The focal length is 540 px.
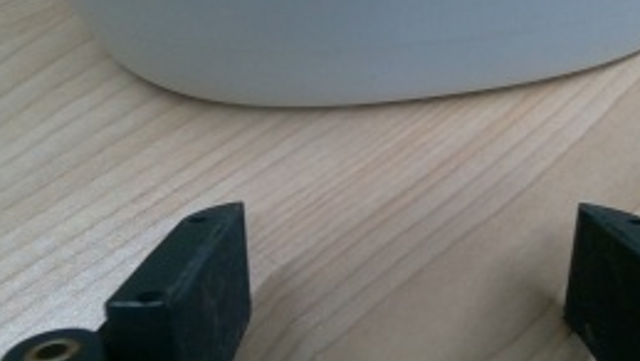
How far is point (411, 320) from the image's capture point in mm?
102

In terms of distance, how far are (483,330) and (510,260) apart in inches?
0.65

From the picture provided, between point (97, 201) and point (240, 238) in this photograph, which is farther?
point (97, 201)

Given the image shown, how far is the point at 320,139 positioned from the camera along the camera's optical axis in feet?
0.42

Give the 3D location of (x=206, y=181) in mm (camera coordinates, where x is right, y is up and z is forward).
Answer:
(-25, 0, 123)

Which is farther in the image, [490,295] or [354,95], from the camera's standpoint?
[354,95]

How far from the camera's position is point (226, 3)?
0.346 ft

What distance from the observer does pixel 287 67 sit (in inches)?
4.70

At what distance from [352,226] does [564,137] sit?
56 mm

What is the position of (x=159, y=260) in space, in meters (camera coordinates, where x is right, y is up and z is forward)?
(-0.021, -0.011, 0.073)

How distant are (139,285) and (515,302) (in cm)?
7.2

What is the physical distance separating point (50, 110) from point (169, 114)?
30 millimetres

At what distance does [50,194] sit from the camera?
124 mm

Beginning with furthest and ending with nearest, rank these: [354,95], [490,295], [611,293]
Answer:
[354,95] > [490,295] > [611,293]

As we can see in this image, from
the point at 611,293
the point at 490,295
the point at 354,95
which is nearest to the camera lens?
the point at 611,293

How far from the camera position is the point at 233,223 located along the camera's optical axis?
0.09m

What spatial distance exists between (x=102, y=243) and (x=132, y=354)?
0.06 m

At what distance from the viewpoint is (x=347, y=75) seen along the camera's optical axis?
12.2 centimetres

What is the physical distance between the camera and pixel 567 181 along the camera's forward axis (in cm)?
11.8

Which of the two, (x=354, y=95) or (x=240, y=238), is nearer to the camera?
(x=240, y=238)

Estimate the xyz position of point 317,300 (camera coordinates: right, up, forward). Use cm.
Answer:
(0.0, -2.4, 10.6)

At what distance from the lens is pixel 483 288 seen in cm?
10.5

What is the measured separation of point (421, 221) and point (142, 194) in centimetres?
6.2
